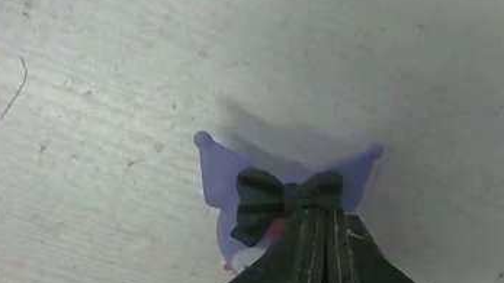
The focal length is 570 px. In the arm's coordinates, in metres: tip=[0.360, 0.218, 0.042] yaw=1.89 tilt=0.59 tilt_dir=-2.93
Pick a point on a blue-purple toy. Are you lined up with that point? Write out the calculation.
Blue-purple toy: at (222, 164)
Spot straight below the gripper: (310, 154)
Gap right in the picture ≈ -0.027 m
Gap up in the picture ≈ -0.003 m
Picture right, in the arm's axes = (cos(yaw), sin(yaw)) = (cos(1.89), sin(1.89)) = (-0.314, 0.949)
Picture up, in the arm's axes = (-sin(yaw), cos(yaw)) = (-0.949, -0.314)
Move = gap right · picture right + gap up · picture up = -0.027 · (-0.314, 0.949) + (-0.003) · (-0.949, -0.314) = (0.011, -0.025) m
Target = tip + move = (0.360, 0.218) + (0.011, -0.025) = (0.371, 0.193) m
Distance to move = √(0.011² + (-0.025)²) = 0.027 m
Lined up (within 0.02 m)? 0.027 ≥ 0.02, so no
